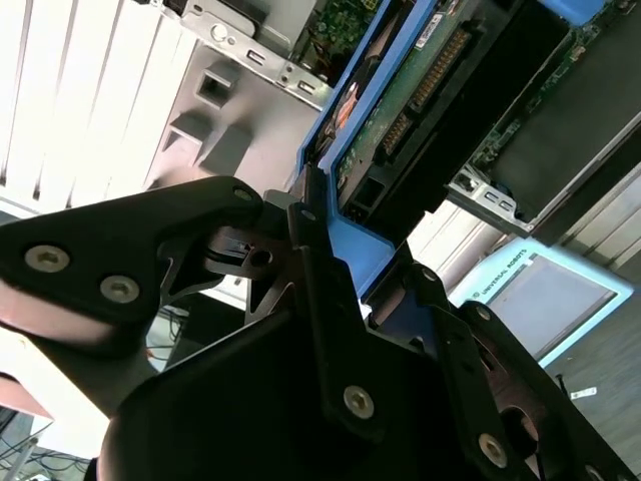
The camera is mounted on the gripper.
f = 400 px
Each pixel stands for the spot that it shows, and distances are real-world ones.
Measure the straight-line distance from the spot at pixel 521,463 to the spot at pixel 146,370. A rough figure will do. 69 mm
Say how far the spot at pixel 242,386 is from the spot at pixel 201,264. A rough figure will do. 46 mm
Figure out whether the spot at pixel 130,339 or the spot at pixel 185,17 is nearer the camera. The spot at pixel 130,339
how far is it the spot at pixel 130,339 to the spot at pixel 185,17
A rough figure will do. 242 mm
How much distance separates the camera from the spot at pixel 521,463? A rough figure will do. 71 mm
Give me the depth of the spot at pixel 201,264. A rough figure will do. 104 mm
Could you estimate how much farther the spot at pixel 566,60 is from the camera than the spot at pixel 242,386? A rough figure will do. 331 mm
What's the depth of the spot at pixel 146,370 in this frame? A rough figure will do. 69 mm
